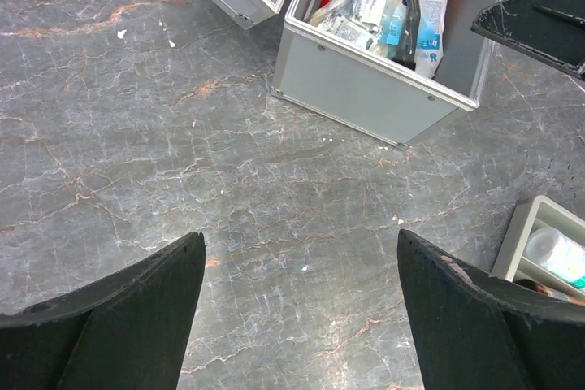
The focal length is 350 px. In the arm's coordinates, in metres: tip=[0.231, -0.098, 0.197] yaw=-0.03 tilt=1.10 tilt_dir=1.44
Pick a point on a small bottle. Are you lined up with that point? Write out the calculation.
Small bottle: at (573, 263)
Going straight down, the gripper lands at: (262, 256)
Error right in the picture: about 0.301 m
Error up in the picture: about -0.009 m
Picture right, in the arm's axes = (cos(yaw), sin(yaw)) = (cos(-0.03), sin(-0.03)) = (1.000, -0.030)
Picture up, in the arm's axes = (-sin(yaw), cos(yaw)) = (0.030, 1.000)
Move = error right * picture right + error up * picture up = 0.301 * (1.000, -0.030) + (-0.009) * (0.030, 1.000) = (0.301, -0.018) m
Goal = tip + move = (0.231, -0.098) + (0.301, -0.018) = (0.532, -0.116) m
Length of the move = sqrt(0.301^2 + (-0.018)^2) = 0.302 m
Lined up (within 0.02 m)? 0.302 >= 0.02, so no
